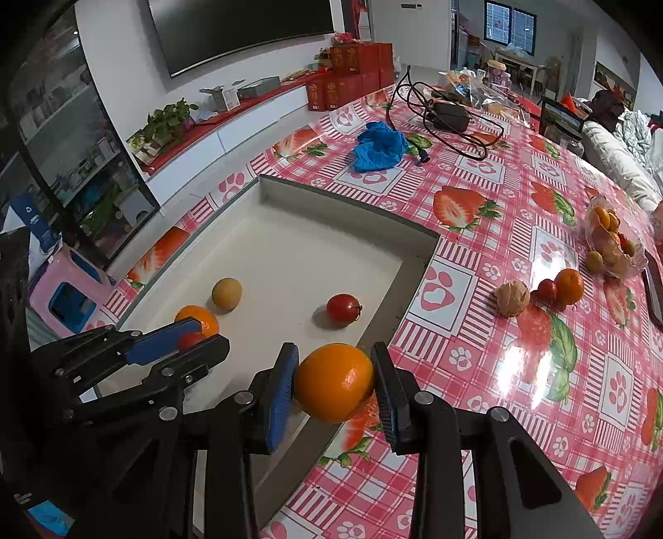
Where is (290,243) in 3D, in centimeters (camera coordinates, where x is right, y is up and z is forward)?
(-4.3, 4.0, 24.6)

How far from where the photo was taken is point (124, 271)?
3.308 ft

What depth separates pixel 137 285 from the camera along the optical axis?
21.7cm

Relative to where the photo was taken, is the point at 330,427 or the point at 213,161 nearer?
the point at 330,427

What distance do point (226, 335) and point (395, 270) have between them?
15.4 centimetres

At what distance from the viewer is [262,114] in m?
1.488

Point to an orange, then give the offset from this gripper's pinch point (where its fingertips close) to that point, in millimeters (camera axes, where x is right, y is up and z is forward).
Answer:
(334,382), offset (-1, -1, -37)

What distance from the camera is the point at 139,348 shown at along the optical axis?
118mm

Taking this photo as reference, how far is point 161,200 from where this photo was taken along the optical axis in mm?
1180

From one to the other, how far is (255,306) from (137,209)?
1423 millimetres

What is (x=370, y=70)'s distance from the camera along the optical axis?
5.882 ft

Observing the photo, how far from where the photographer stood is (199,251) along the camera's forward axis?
238 mm

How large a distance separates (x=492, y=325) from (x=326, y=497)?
0.182 meters

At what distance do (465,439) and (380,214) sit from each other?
191 mm

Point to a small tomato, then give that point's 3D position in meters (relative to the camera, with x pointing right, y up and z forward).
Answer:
(547, 289), at (0.195, -0.005, 0.174)

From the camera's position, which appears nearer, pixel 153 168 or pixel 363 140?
pixel 363 140

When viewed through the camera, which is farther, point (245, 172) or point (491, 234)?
point (245, 172)

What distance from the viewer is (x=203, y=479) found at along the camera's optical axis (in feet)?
0.417

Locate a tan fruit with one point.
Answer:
(595,261)

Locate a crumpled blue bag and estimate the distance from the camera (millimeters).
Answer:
(379, 145), 325 millimeters

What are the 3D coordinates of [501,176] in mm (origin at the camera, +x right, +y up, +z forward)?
(243, 156, 289)

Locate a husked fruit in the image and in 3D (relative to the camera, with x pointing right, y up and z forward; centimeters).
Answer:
[513,297], at (14.6, -1.2, 17.1)

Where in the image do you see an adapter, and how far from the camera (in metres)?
(450, 114), 0.345 metres
